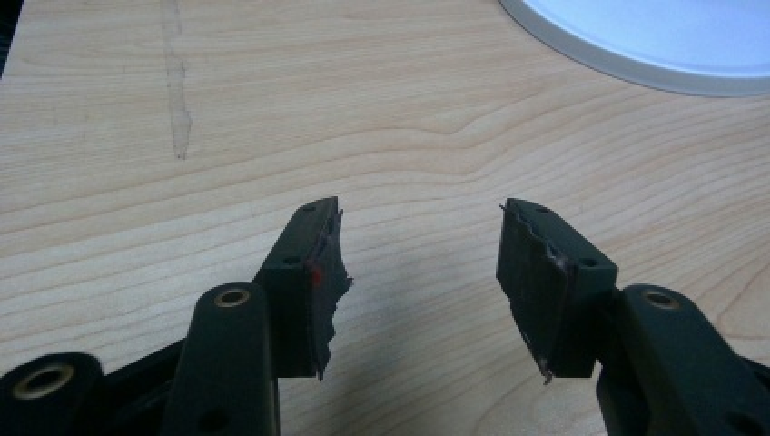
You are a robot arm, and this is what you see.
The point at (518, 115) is 0.0 cm above the table.
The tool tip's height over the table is 3.6 cm.
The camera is 13.4 cm above the table.
